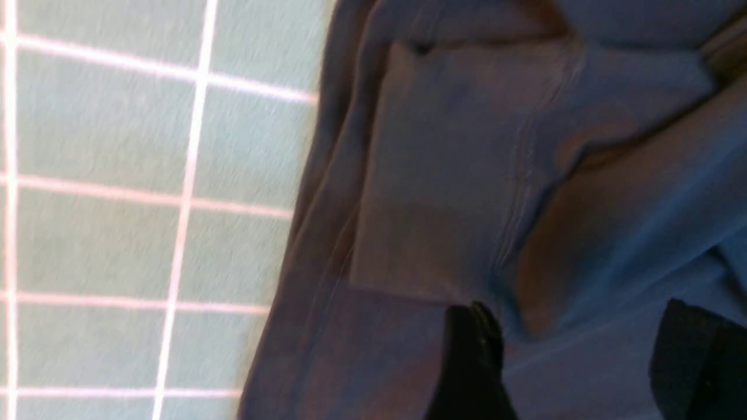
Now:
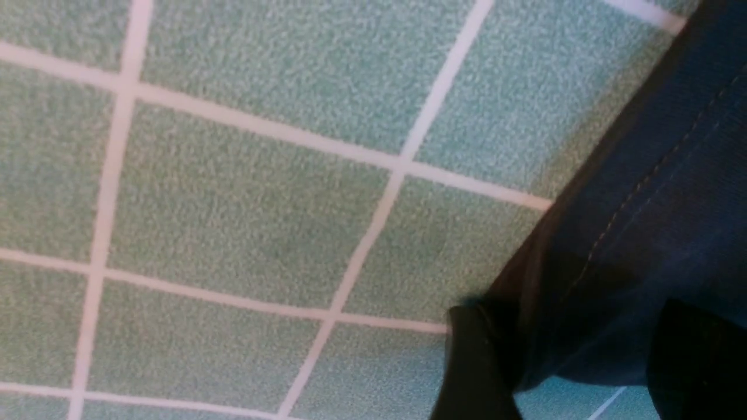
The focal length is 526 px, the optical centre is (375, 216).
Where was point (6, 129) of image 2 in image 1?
out of view
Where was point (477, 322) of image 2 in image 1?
on the gripper
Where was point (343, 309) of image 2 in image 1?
out of view
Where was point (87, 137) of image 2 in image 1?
out of view
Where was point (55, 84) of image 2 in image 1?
out of view
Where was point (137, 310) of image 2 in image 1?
out of view
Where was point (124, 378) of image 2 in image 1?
out of view
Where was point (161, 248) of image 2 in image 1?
out of view
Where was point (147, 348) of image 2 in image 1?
out of view
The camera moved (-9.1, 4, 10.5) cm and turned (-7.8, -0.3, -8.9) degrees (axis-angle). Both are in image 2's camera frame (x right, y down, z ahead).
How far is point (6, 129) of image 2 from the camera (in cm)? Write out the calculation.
Same point in image 1: out of view, so can't triangulate
Estimated depth ≈ 8.3 cm
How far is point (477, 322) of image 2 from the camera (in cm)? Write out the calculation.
Same point in image 1: it moves with the camera, so can't triangulate
Estimated depth ≈ 10.4 cm
